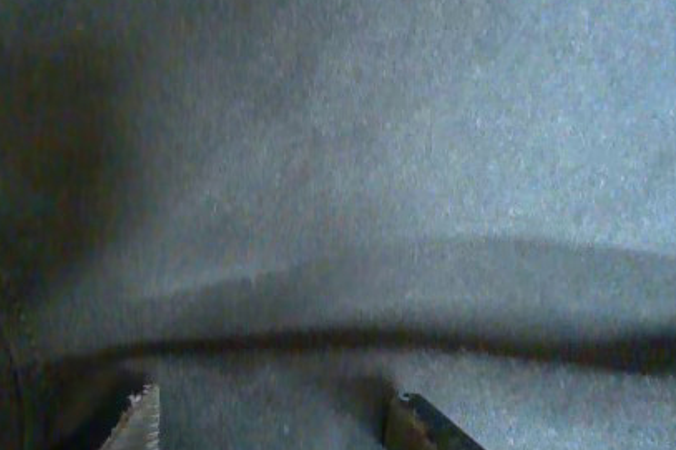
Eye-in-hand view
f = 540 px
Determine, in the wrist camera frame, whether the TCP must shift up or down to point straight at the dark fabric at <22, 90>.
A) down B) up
B
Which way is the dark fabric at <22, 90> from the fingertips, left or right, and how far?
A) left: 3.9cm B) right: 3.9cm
A
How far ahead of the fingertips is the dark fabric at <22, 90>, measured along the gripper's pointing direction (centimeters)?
1.4cm.
